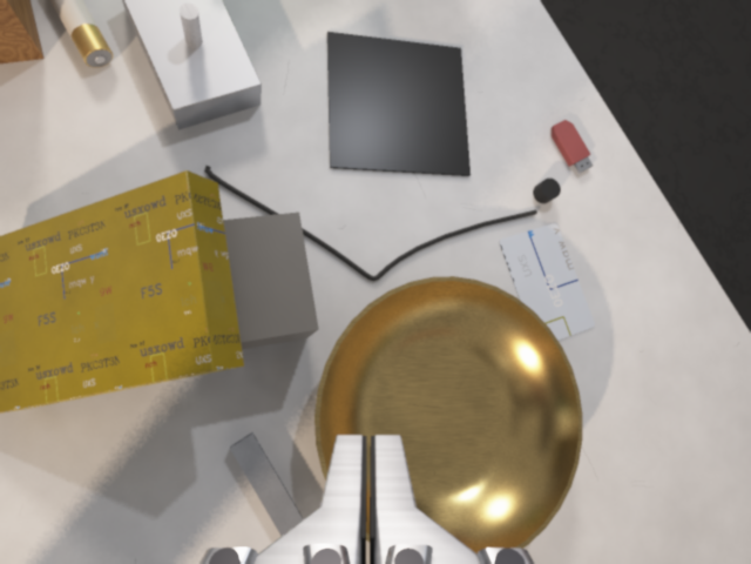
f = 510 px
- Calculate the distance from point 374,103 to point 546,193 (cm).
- Around 15cm
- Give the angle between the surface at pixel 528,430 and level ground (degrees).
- Around 36 deg
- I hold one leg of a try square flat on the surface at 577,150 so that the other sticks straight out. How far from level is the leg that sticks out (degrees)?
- Around 90 deg
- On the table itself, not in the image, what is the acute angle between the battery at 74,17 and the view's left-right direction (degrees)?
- Around 59 deg
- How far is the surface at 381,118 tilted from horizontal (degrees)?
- Around 0 deg
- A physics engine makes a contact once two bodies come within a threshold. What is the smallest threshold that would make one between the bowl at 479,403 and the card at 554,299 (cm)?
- Around 3cm
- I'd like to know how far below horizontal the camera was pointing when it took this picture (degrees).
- Around 73 deg
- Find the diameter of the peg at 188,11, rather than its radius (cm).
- Around 1cm
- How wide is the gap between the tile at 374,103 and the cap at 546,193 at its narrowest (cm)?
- Around 5cm
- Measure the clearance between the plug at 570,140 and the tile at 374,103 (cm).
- Around 7cm
